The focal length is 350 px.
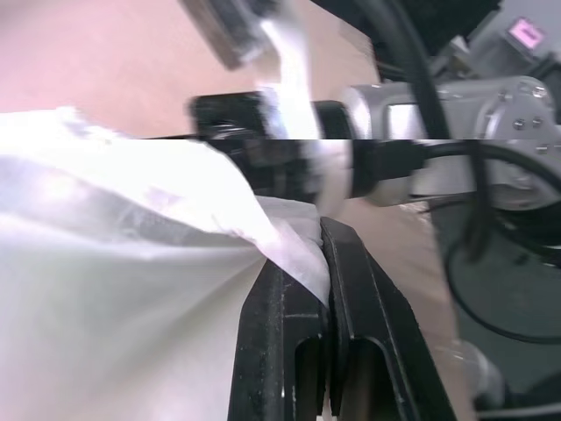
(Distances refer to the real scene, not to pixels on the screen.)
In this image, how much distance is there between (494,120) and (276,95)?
4.55 inches

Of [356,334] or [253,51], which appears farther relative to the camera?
[253,51]

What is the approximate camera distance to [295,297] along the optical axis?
0.06 meters

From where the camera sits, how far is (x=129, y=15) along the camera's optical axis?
0.26 metres

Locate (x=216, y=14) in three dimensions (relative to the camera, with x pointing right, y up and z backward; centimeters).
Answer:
(-2.0, 5.9, -10.2)

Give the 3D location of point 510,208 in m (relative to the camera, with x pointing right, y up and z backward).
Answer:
(0.118, 0.002, -0.177)

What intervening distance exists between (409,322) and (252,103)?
10.0 centimetres

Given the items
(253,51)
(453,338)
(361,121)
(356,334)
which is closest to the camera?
(356,334)

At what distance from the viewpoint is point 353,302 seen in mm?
62

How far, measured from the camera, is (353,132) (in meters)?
0.14

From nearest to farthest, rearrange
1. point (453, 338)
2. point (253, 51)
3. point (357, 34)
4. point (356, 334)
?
point (356, 334)
point (253, 51)
point (453, 338)
point (357, 34)

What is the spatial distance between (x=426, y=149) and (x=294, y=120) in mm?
58

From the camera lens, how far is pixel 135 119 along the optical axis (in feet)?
0.68

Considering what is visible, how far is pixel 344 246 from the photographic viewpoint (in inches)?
2.88

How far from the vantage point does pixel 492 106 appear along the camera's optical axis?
16.6cm

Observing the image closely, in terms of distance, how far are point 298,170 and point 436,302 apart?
0.19m

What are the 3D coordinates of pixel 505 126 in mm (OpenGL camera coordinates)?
(106, 41, -163)

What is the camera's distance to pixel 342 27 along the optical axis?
19.79 inches

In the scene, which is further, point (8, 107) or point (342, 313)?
point (8, 107)

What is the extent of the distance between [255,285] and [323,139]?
77 millimetres

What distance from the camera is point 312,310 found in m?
0.06

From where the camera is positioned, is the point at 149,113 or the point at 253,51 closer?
the point at 253,51

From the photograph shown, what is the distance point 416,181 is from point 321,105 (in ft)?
0.17
